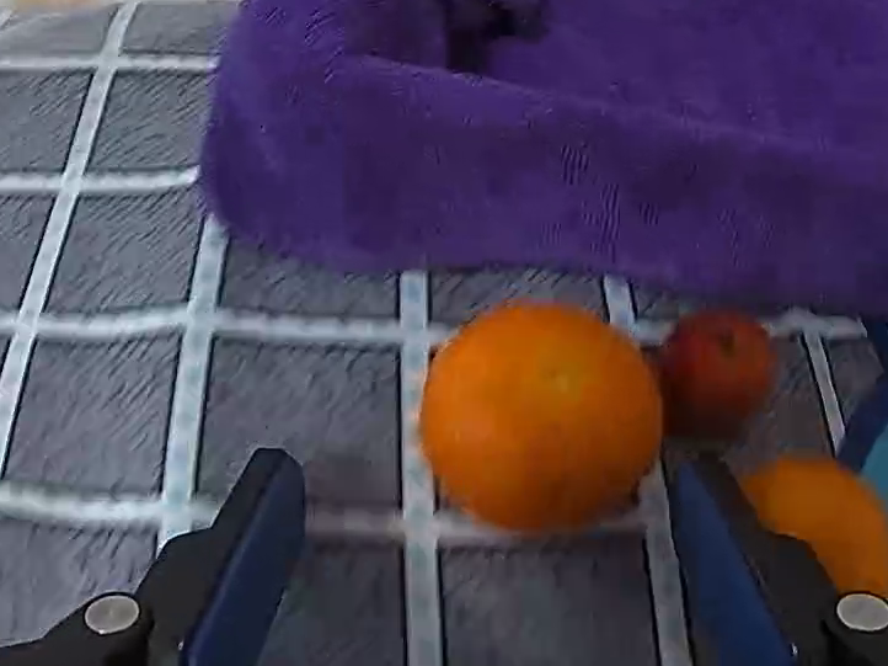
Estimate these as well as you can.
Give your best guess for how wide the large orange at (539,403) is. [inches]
1.5 inches
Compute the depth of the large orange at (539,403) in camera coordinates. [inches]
4.4 inches
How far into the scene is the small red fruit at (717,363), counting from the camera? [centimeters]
13.0 centimeters
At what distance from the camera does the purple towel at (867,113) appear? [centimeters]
19.7 centimeters
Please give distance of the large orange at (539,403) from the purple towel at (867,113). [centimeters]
14.8 centimeters
